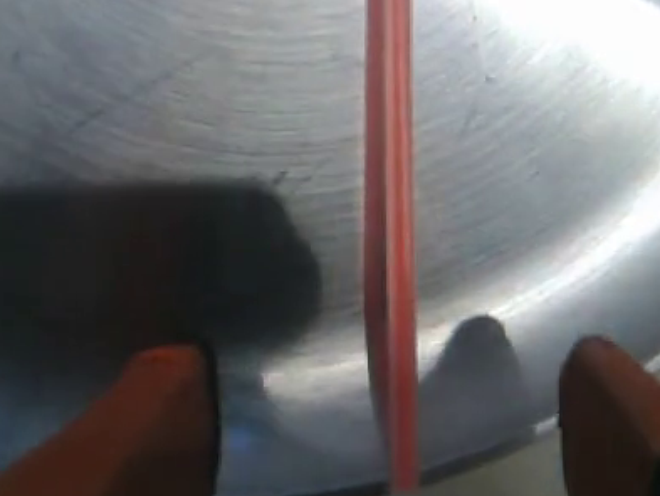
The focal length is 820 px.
depth from camera for the spot at pixel <291, 392>
=> 15.2 centimeters
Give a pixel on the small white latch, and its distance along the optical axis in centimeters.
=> This image doesn't seem to have a small white latch in it.
In this picture, how far from the camera is the stick at <387, 145>?
=> 14.4 centimeters
Tell me how far into the scene the spot at pixel <497, 300> sits, measured from the camera.
=> 15.5 centimeters
